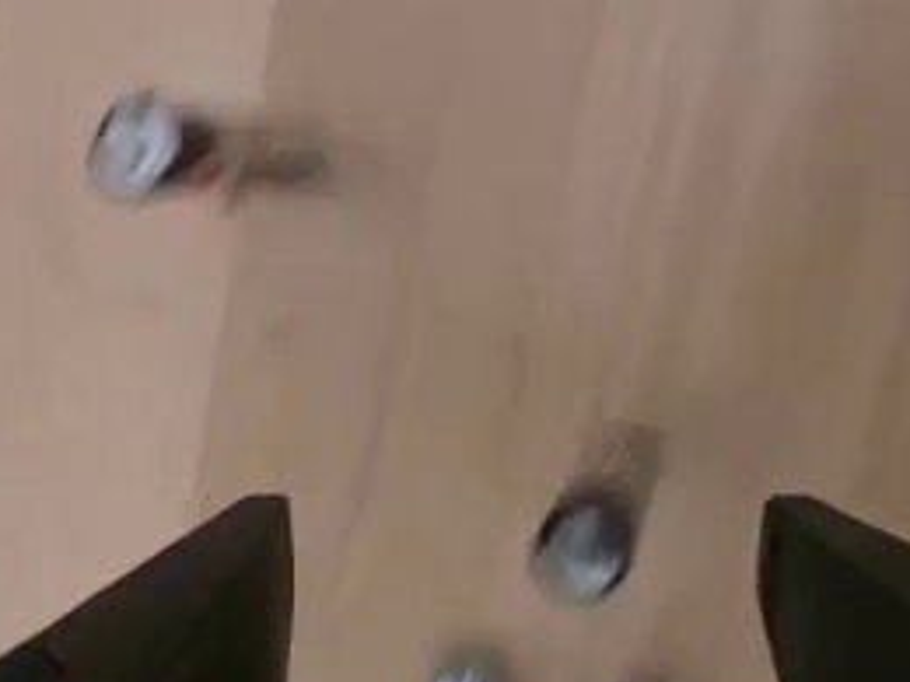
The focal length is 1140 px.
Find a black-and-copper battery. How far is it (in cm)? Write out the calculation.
Position in the image: (593, 522)
Edge pixels: (558, 599), (644, 427)
Size in the image = √((644 − 558)² + (599 − 427)²) = 192 px
Real size ≈ 2.7 cm
Distance from the camera = focal length × real size / size in the image = 1140 × 2.7 / 192 = 16.0 cm
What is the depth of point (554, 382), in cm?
15.6
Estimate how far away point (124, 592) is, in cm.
8.2
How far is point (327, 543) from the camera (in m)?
0.168
